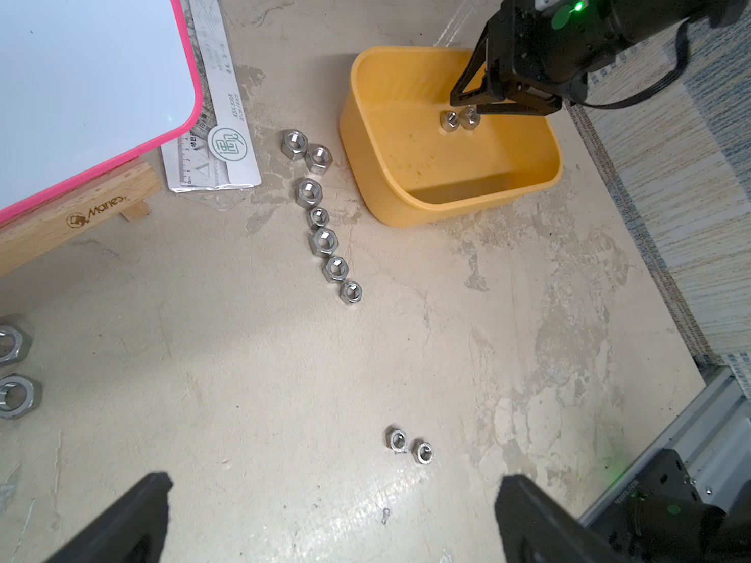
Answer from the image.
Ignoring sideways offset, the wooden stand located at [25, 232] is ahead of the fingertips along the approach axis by 125 millimeters.
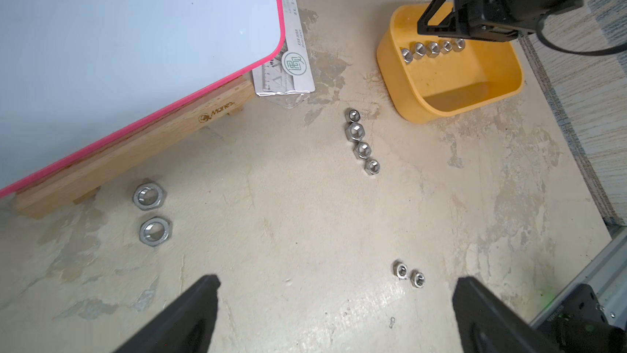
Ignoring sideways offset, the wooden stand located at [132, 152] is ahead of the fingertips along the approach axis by 116 millimeters.
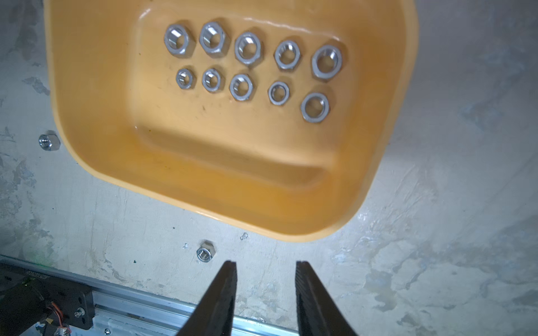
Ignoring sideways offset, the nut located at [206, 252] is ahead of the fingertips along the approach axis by 98 millimeters.
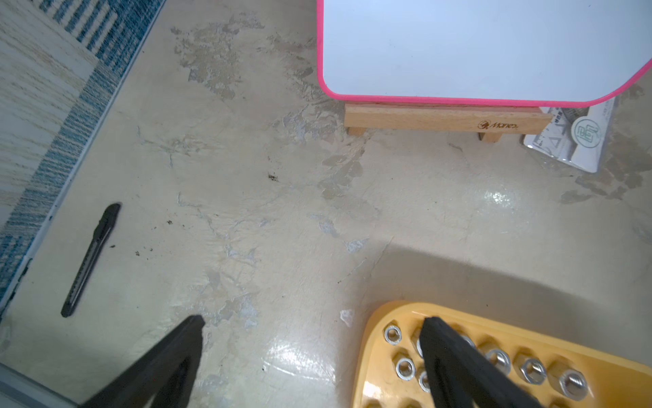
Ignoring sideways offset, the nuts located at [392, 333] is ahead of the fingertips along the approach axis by 88 millimeters.
